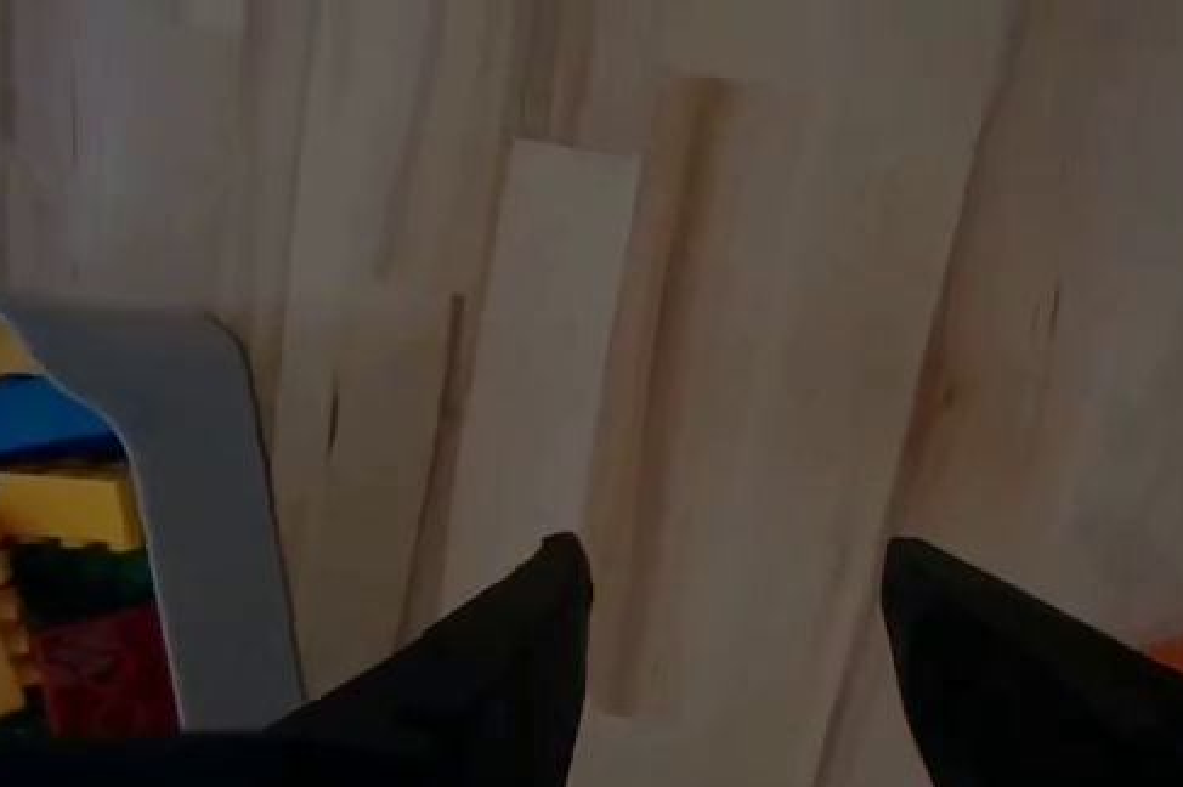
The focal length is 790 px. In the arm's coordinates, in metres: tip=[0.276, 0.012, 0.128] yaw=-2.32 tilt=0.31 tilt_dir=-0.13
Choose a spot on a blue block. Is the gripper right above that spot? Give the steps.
Blue block: pixel (8, 421)
Spot straight below the gripper: (792, 466)
Offset right in the picture ≈ -0.216 m
Offset up in the picture ≈ 0.016 m
Picture right, in the arm's axes = (cos(yaw), sin(yaw)) = (cos(-2.32), sin(-2.32)) = (-0.681, -0.732)
Picture up, in the arm's axes = (-sin(yaw), cos(yaw)) = (0.732, -0.681)
Move = offset right × picture right + offset up × picture up = -0.216 × (-0.681, -0.732) + 0.016 × (0.732, -0.681) = (0.159, 0.147) m
New position = tip + move = (0.276, 0.012) + (0.159, 0.147) = (0.435, 0.159) m
Length of the move = √(0.159² + 0.147²) = 0.217 m
Lined up (within 0.02 m)? 0.217 ≥ 0.02, so no
